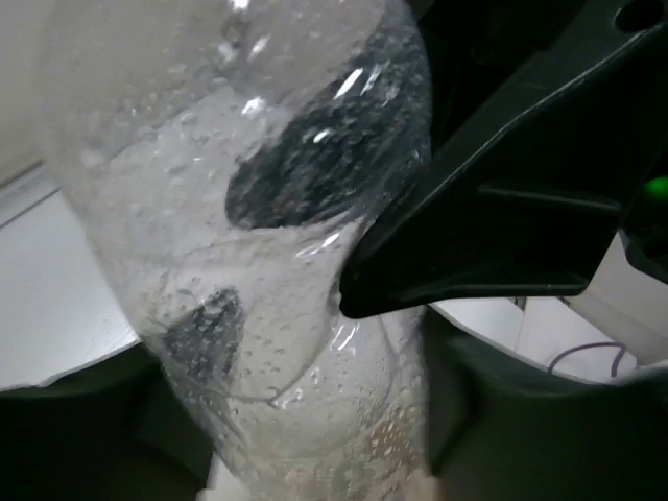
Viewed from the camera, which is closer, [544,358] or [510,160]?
[510,160]

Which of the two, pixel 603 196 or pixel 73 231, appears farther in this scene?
pixel 73 231

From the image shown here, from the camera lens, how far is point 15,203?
0.493 metres

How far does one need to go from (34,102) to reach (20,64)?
58 millimetres

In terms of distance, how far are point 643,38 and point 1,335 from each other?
55.4 cm

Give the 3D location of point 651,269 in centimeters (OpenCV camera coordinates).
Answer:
(15.7, 0.7, 20.2)

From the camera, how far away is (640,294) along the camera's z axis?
73.3 cm

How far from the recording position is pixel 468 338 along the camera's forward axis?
0.322 feet

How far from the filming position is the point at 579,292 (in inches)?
4.46

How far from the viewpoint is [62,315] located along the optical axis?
0.456 m

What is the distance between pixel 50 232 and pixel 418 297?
54.9 centimetres

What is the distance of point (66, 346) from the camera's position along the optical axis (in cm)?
44.4

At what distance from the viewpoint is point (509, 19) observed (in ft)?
0.406

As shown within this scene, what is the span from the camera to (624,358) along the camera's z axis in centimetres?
80.2

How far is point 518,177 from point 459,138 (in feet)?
0.055

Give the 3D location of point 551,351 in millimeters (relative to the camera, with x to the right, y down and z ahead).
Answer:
(390, 172, 737)

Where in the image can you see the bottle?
(239, 208)

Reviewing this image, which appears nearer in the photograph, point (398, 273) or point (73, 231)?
point (398, 273)
